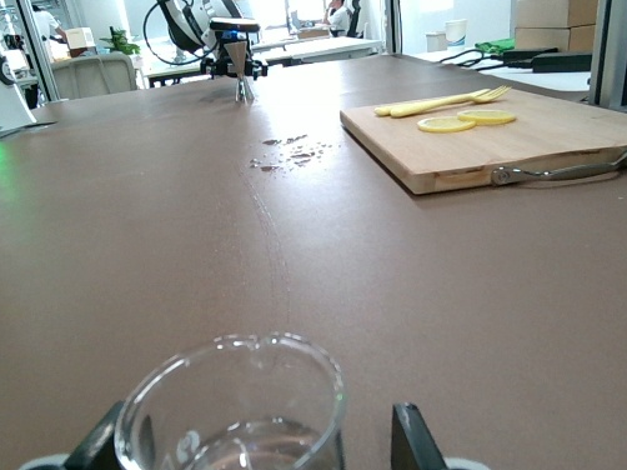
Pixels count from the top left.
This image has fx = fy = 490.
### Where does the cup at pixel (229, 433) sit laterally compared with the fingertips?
left by 12 mm

